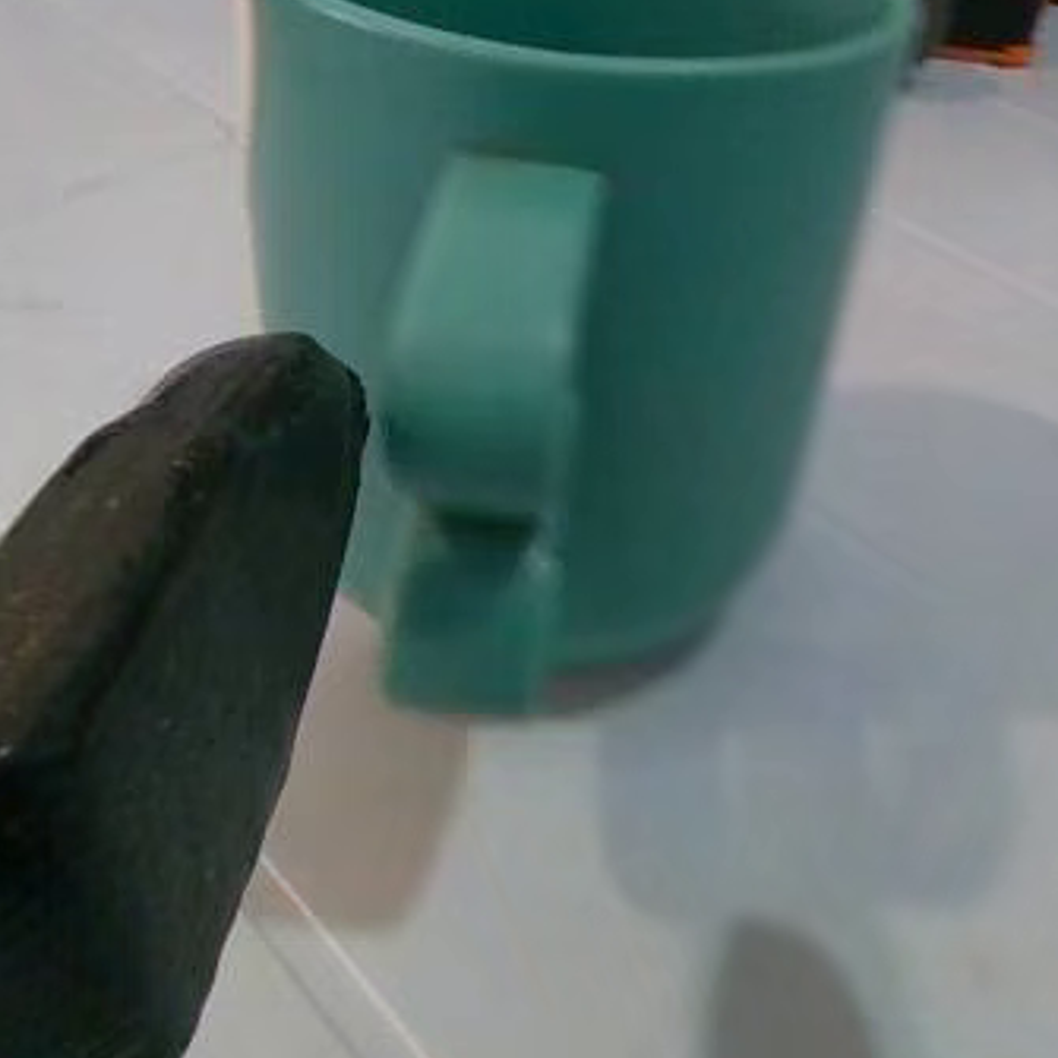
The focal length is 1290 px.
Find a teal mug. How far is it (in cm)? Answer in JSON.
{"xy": [566, 131], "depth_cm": 12.8}
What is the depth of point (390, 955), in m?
0.145
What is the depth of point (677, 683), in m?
0.186
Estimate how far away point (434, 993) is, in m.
0.142
